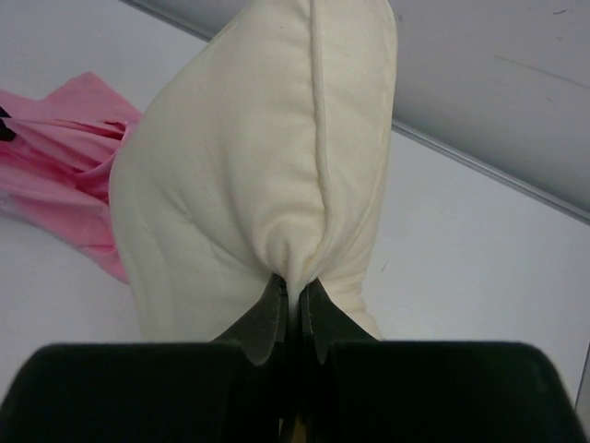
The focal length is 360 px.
Can you tell if the spot at (535, 341) is closer to the camera than the spot at (292, 149)?
[A] No [B] Yes
A
which is nearer, the spot at (277, 269) or the spot at (84, 340)
[A] the spot at (84, 340) [B] the spot at (277, 269)
B
How far do you reckon the spot at (48, 289) is from the spot at (560, 265)?
[A] 126.2 centimetres [B] 66.9 centimetres
B
